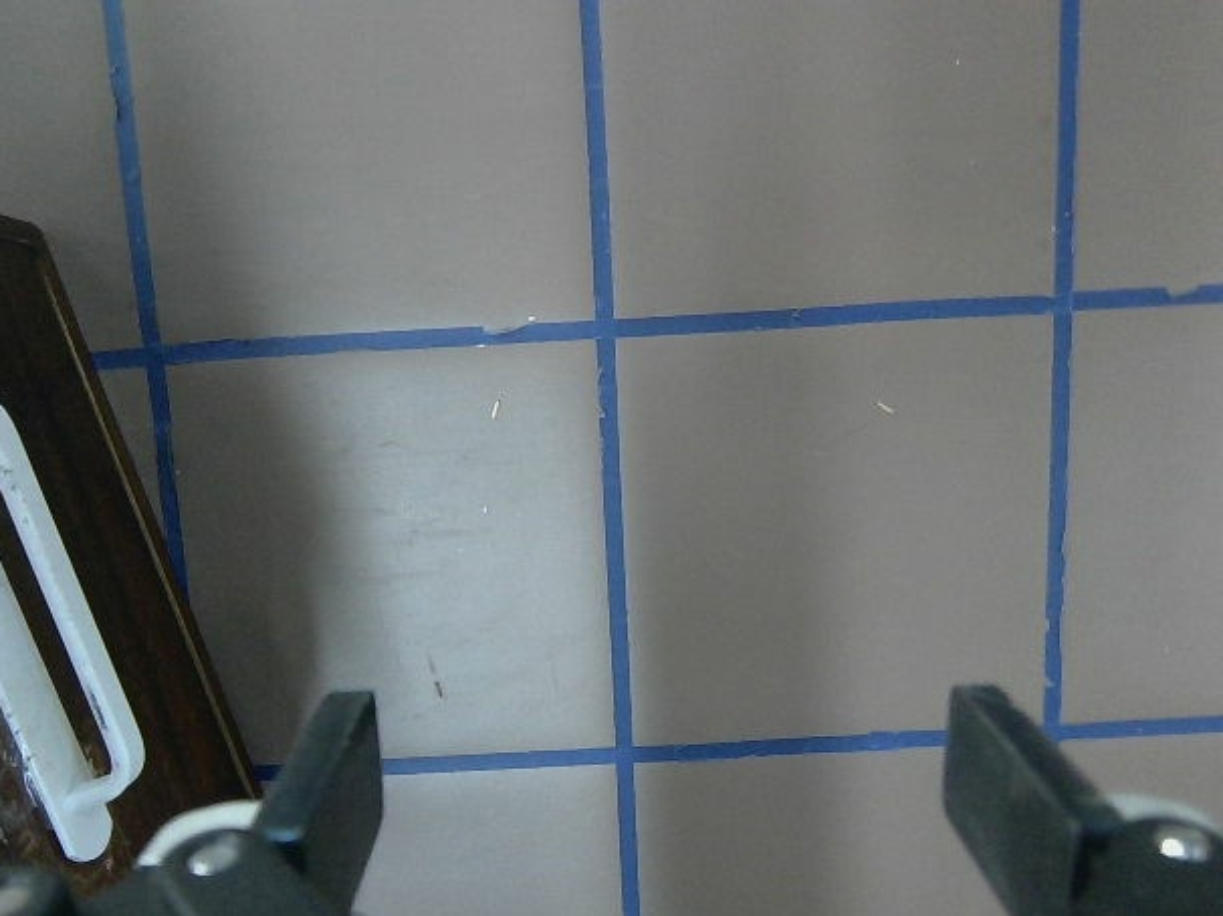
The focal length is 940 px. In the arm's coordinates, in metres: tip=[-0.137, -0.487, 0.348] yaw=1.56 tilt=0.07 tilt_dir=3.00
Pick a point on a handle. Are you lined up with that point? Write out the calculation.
Handle: pixel (73, 795)
Going straight down, the gripper lands at: (623, 466)
Error right in the image ≈ -0.212 m
Error up in the image ≈ -0.104 m
Image right, in the arm's axes = (cos(yaw), sin(yaw)) = (cos(1.56), sin(1.56)) = (0.011, 1.000)
Image up, in the arm's axes = (-sin(yaw), cos(yaw)) = (-1.000, 0.011)
Move = error right × image right + error up × image up = -0.212 × (0.011, 1.000) + (-0.104) × (-1.000, 0.011) = (0.102, -0.213) m
Target = tip + move = (-0.137, -0.487) + (0.102, -0.213) = (-0.035, -0.700) m
Distance to move = √(0.102² + (-0.213)²) = 0.236 m
Lined up (within 0.02 m)? 0.236 ≥ 0.02, so no
